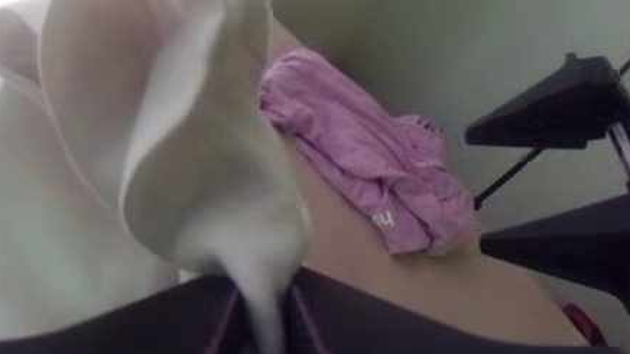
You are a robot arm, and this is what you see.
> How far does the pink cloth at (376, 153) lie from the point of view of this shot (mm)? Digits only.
533
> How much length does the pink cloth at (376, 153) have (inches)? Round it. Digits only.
12
